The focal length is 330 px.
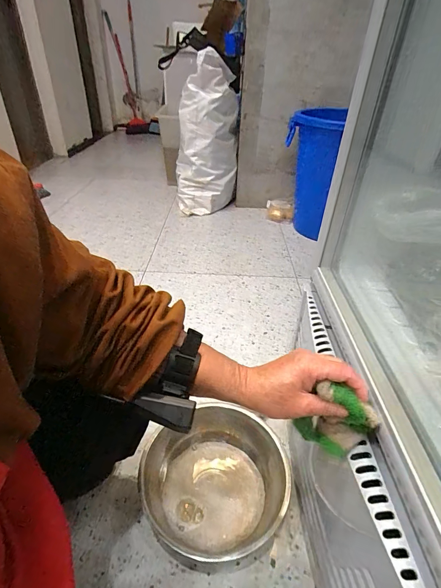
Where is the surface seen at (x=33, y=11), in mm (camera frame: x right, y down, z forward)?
(-1153, -1740, 2005)

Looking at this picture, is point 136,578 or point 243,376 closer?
point 243,376

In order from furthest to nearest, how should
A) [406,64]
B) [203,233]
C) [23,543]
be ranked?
1. [203,233]
2. [406,64]
3. [23,543]

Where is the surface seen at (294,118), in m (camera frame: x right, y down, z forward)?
(0.338, -0.800, 1.486)

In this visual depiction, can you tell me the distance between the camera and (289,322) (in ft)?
3.342

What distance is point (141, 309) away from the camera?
0.348m

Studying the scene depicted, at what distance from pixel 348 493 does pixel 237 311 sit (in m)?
0.581

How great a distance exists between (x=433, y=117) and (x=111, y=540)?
1.234m

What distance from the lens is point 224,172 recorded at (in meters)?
1.714

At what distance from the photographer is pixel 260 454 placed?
61.0 centimetres

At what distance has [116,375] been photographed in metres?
0.339

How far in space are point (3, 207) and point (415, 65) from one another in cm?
92.4

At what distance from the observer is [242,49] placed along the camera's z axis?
168.2cm

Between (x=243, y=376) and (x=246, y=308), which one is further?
(x=246, y=308)

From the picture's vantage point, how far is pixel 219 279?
1.215m

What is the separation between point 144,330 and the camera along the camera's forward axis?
33.5 centimetres

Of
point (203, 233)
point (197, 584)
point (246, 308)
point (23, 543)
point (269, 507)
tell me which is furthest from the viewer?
point (203, 233)

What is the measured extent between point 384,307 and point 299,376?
10.32 inches

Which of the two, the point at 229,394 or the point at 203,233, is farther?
the point at 203,233

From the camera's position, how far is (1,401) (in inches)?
8.96

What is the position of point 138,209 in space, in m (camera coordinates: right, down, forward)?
(-0.454, -0.471, 1.811)

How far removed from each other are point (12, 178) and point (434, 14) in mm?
721

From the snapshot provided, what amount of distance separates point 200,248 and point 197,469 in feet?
3.152
